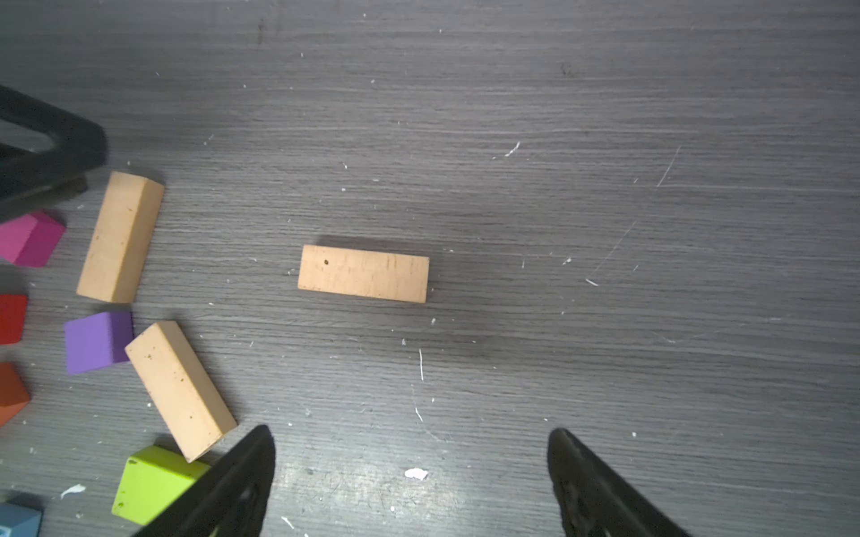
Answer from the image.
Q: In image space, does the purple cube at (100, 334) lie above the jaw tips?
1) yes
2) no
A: 1) yes
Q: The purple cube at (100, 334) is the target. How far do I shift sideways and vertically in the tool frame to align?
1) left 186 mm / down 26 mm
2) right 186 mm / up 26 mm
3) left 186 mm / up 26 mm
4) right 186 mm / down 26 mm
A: 1) left 186 mm / down 26 mm
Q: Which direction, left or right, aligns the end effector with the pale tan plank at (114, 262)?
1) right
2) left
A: 2) left
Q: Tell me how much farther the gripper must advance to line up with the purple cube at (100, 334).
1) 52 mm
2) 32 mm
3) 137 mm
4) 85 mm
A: 4) 85 mm
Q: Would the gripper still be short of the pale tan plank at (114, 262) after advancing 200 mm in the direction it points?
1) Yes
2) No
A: 2) No
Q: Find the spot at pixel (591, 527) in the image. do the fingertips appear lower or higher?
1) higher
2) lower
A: 1) higher
